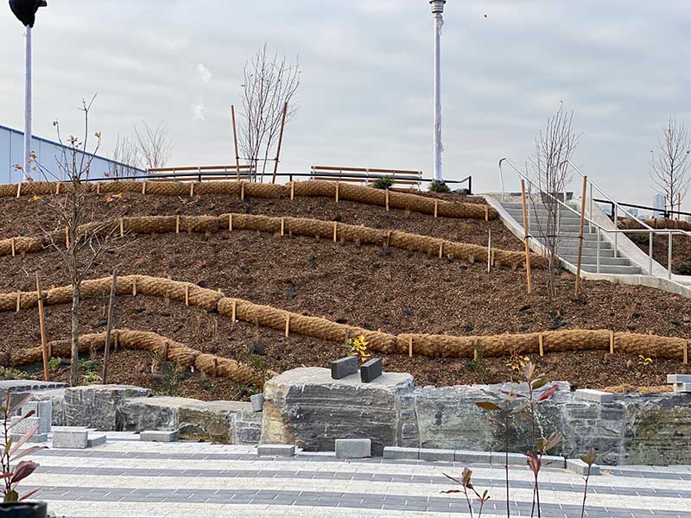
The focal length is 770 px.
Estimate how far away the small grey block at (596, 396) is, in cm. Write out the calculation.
Edge pixels: (574, 392), (614, 399)
Real span ≈ 40.4 cm
Apparent span = sqrt((614 - 574)^2 + (399 - 392)^2) = 41 px
Depth = focal length * real span / apparent span = 770 * 40.4 / 41 = 758.7 cm
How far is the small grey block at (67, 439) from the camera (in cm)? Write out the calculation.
Edge pixels: (51, 437), (88, 437)
Real span ≈ 39.4 cm
Apparent span = 88 - 51 = 37 px
Depth = focal length * real span / apparent span = 770 * 39.4 / 37 = 819.9 cm
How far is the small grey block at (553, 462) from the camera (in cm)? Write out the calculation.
Edge pixels: (541, 461), (566, 462)
Real span ≈ 23.1 cm
Apparent span = sqrt((566 - 541)^2 + (462 - 461)^2) = 25 px
Depth = focal length * real span / apparent span = 770 * 23.1 / 25 = 711.5 cm
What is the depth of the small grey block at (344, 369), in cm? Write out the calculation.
Edge pixels: (330, 371), (358, 363)
Real span ≈ 30.5 cm
Apparent span = sqrt((358 - 330)^2 + (371 - 363)^2) = 29 px
Depth = focal length * real span / apparent span = 770 * 30.5 / 29 = 809.8 cm
